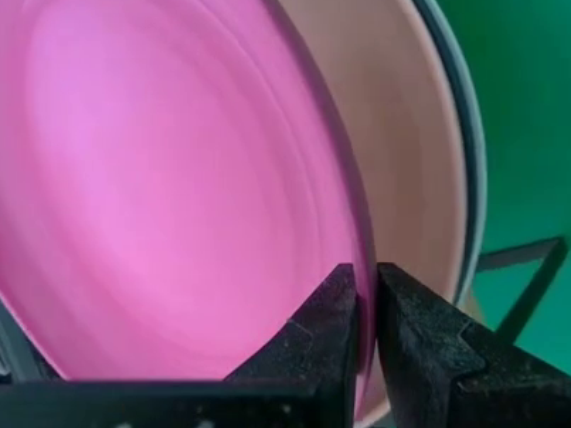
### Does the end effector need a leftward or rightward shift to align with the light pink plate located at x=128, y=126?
left

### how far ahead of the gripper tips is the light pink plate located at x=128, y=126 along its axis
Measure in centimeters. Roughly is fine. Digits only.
6

